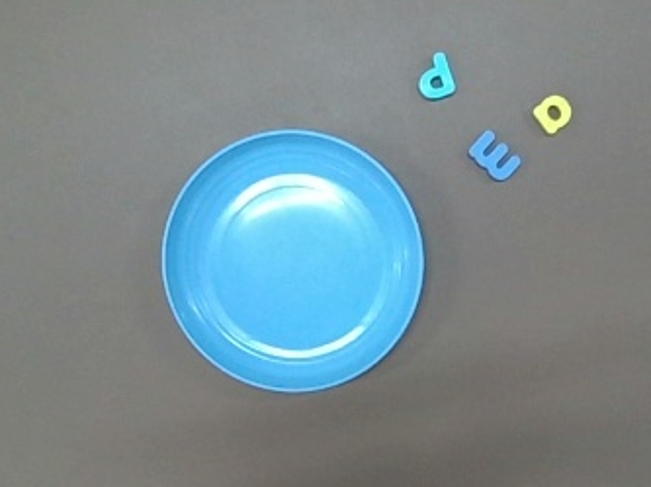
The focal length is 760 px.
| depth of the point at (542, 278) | 0.59 m |
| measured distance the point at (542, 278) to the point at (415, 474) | 0.19 m |
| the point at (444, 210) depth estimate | 0.59 m |
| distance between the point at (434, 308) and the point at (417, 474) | 0.14 m |
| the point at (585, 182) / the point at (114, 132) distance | 0.37 m |
